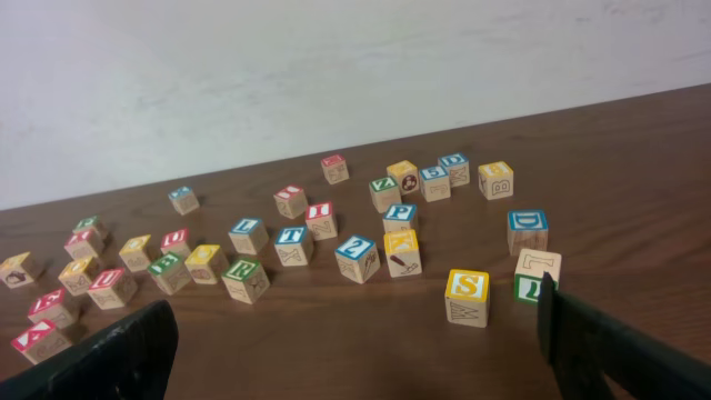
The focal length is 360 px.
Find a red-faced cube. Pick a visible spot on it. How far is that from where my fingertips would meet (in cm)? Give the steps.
Where the fingertips would meet: pixel (351, 331), depth ≈ 9.5 cm
Red-faced cube: pixel (319, 212), depth ≈ 41.0 cm
Ahead = object depth - fingertip depth = 41.0 - 9.5 = 31.5 cm
Right of the fingertips ≈ -3.7 cm
Down from the fingertips ≈ -1.9 cm
Total distance = √(ahead² + right² + down²) = √(31.5² + (-3.7)² + (-1.9)²) = 31.8 cm
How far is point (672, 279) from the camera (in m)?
0.277
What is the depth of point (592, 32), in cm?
52.2
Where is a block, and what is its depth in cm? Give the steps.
Location: (468, 283)
Edge pixels: (464, 324), (470, 271)
Size in the image = √((470 - 464)² + (324 - 271)²) = 53 px
Real size ≈ 4.1 cm
Depth = focal length × real size / size in the image = 360 × 4.1 / 53 = 27.8 cm
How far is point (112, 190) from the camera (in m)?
0.699
